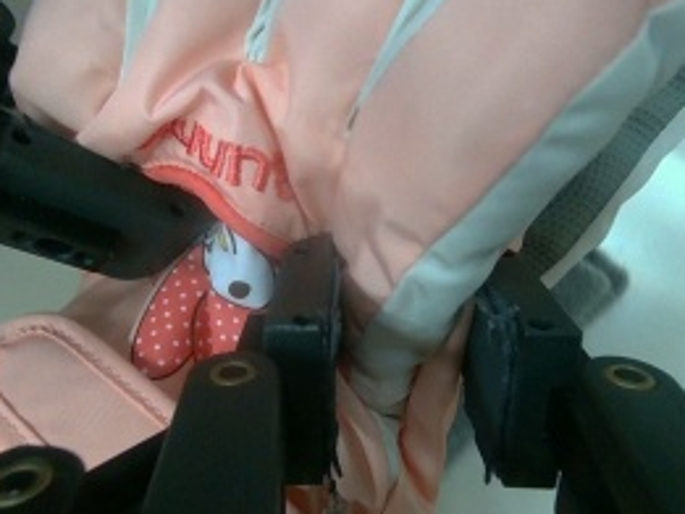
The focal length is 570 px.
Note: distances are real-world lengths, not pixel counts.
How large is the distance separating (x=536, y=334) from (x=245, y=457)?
4.0 centimetres

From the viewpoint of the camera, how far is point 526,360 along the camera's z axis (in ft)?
0.243

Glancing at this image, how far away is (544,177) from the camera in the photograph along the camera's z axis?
7.1cm

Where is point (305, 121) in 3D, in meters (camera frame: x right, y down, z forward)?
(-0.006, -0.021, 0.088)

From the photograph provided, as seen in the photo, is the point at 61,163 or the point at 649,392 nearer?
the point at 649,392

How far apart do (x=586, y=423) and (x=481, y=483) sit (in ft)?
0.468

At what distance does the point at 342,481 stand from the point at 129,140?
6.1cm

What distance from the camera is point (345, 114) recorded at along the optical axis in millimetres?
87

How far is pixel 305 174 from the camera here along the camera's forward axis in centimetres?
9.1

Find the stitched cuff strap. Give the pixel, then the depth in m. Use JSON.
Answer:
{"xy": [32, 378], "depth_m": 0.085}

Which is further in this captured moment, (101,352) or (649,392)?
(101,352)

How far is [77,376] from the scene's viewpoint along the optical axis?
0.280 feet

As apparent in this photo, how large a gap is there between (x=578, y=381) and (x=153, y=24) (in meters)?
0.087

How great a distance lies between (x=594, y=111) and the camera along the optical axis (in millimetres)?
65

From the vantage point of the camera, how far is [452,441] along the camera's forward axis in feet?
0.661

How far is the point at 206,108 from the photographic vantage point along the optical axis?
89 mm

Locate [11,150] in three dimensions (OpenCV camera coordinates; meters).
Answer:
(-0.051, -0.016, 0.088)
